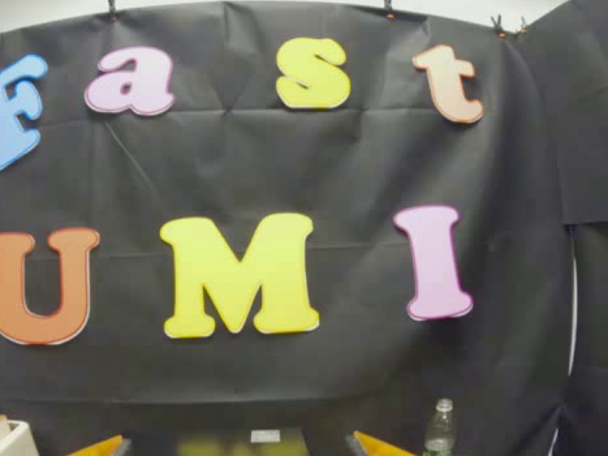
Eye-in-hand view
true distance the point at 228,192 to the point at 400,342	559 millimetres.
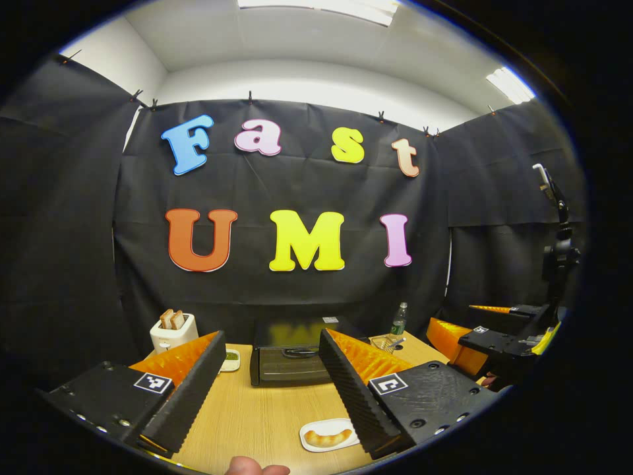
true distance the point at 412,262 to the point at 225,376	999 millimetres.
